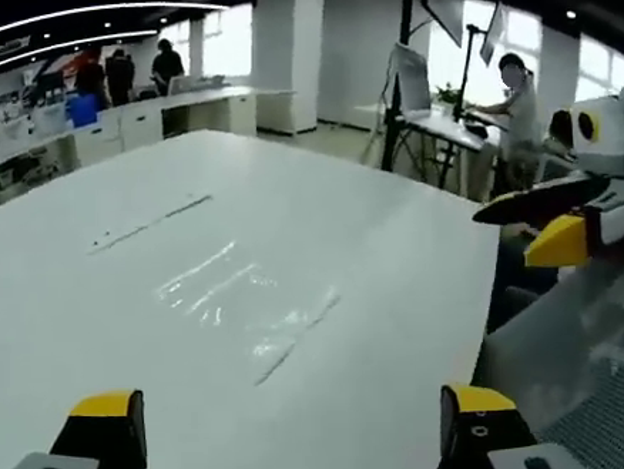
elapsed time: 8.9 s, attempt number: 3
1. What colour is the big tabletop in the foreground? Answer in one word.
White
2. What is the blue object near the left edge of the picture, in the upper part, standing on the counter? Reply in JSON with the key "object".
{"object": "container"}
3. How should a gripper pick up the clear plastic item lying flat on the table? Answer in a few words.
Pinch an edge gently and lift
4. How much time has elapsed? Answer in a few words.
8.9 s
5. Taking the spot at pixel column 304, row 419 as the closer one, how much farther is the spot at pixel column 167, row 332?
0.072 m.
